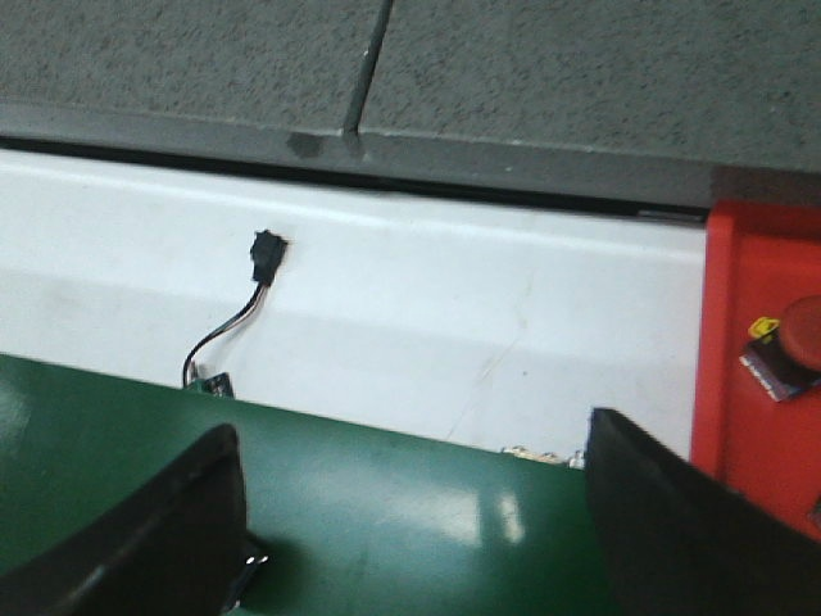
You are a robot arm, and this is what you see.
Input: Would the hand remain short of the red tray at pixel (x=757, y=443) following a 130 millimeters forward move along its axis?
Output: yes
Input: Which side of the fingers is the red tray on, and how far over (millimetres)?
Output: right by 191 millimeters
